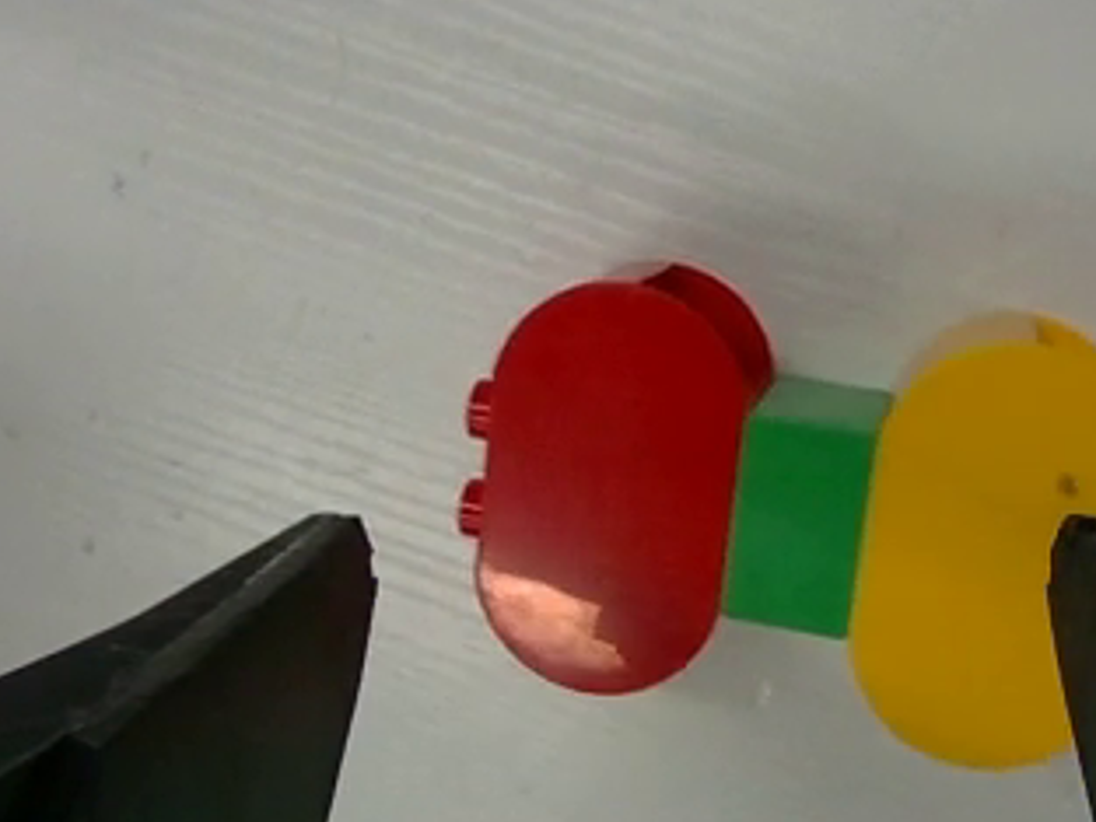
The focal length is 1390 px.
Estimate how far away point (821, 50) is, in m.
0.217
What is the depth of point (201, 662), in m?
0.104
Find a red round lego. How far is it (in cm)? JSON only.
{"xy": [625, 386], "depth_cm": 20.0}
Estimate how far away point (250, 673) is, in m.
0.115
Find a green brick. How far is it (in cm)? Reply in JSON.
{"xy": [810, 431], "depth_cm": 19.6}
